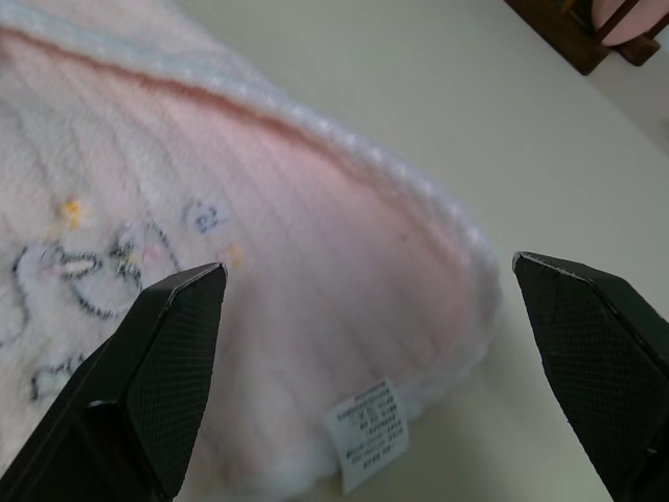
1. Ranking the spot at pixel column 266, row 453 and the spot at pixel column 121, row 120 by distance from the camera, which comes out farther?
the spot at pixel column 121, row 120
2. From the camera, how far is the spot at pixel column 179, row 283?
about 8 cm
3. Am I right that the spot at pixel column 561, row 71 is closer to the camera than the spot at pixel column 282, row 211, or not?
no
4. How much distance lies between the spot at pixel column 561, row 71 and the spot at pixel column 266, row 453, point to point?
about 36 cm
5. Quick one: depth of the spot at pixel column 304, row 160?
about 16 cm
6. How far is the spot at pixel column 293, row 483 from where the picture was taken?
about 10 cm
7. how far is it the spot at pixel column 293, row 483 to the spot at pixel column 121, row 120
about 12 cm
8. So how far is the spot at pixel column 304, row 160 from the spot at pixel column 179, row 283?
about 9 cm
